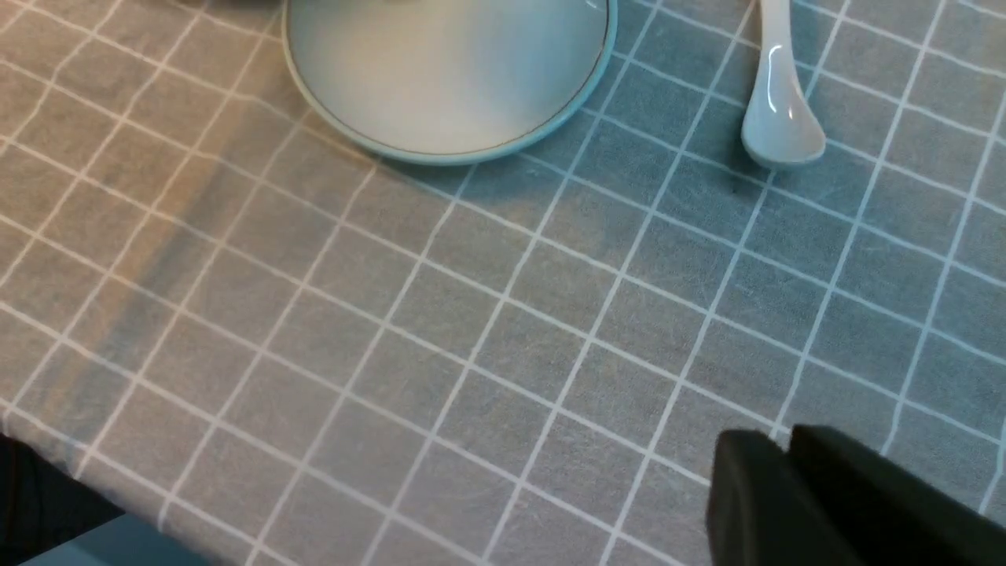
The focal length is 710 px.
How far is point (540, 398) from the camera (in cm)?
34.7
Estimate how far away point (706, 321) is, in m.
0.36
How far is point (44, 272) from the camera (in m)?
0.37
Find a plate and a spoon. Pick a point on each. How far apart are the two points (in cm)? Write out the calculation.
Plate: at (445, 79), depth ~ 39.5 cm
Spoon: at (780, 132), depth ~ 36.5 cm
Offset in the image plane ~ 17.8 cm
Depth offset = 39.5 - 36.5 = 3.0 cm
Distance = sqrt(offset in the image plane**2 + depth offset**2) = sqrt(17.8**2 + 3.0**2) = 18.1 cm
